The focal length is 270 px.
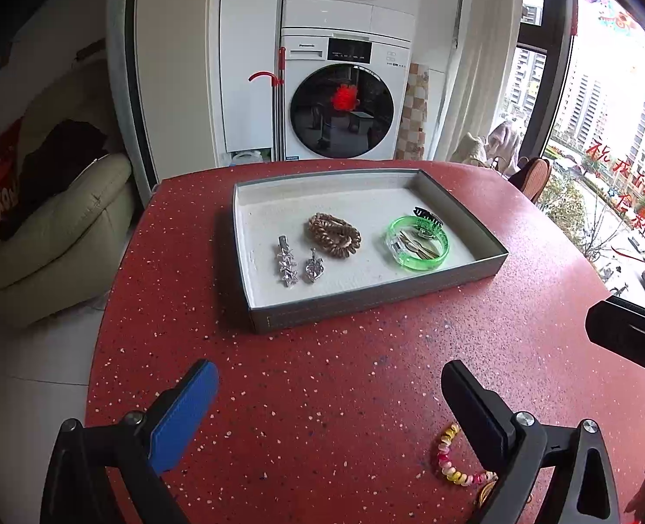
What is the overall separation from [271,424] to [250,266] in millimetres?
160

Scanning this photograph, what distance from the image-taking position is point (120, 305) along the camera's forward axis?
0.23 metres

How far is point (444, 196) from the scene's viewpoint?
360mm

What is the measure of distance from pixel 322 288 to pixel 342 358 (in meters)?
0.07

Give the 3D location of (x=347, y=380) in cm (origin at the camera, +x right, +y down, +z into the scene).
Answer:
(1.9, 9.1, 19.2)

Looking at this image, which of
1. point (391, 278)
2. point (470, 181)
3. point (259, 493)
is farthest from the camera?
point (470, 181)

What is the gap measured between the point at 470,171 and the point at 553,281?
0.33m

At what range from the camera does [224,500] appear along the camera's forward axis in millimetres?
118

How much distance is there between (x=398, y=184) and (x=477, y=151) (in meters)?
0.64

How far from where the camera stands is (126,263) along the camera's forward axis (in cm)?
27.4

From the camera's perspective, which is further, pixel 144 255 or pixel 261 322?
pixel 144 255

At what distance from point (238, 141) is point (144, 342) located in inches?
46.71

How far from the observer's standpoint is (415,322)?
0.23 metres

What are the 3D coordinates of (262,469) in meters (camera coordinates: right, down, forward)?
(-0.043, 0.140, 0.139)

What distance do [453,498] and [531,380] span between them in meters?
0.14

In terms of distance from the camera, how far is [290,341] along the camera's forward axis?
0.22 meters

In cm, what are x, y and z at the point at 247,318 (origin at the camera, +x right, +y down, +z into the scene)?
(-6.7, 5.0, 23.0)

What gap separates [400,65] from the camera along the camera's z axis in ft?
3.22

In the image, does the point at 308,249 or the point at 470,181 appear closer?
the point at 308,249

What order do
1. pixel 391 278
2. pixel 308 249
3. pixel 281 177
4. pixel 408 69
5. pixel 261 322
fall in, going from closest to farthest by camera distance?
1. pixel 261 322
2. pixel 391 278
3. pixel 308 249
4. pixel 281 177
5. pixel 408 69

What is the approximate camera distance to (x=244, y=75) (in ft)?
3.08

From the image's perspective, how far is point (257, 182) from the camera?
0.34m
